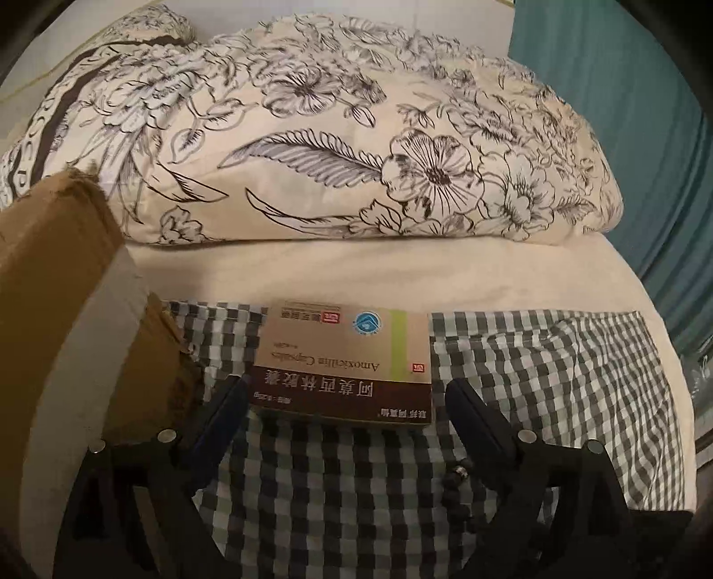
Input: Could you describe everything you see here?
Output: A box of amoxicillin capsules lies on a black and white checked cloth, with its printing upside down to the camera. Behind it is a cream pillow with a dark flower pattern, and a teal curtain hangs to the right. A brown cardboard box stands on the left, and dark gripper fingers reach in from the bottom.
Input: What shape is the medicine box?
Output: The medicine box is a flat rectangular shape.
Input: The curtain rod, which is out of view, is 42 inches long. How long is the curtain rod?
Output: 42 inches
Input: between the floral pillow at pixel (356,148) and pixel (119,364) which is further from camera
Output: the floral pillow at pixel (356,148)
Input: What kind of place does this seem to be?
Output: It looks like a bed with pale bedding.
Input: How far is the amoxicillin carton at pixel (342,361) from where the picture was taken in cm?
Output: 15.3 cm
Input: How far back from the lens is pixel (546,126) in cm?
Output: 24.2 cm
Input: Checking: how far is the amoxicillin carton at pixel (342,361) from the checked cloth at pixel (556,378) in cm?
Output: 17.1 cm
